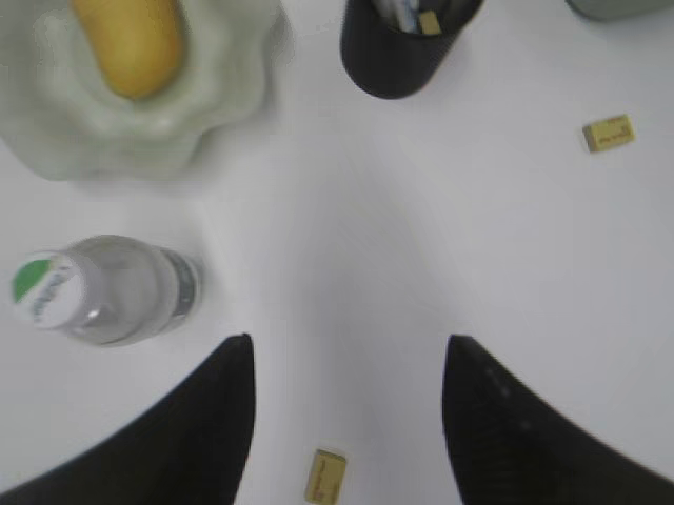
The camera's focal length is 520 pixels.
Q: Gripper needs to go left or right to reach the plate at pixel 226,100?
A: left
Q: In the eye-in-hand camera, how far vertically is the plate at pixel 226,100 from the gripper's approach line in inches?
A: 1.3 inches up
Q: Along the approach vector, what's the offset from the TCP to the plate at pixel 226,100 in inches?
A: 10.2 inches
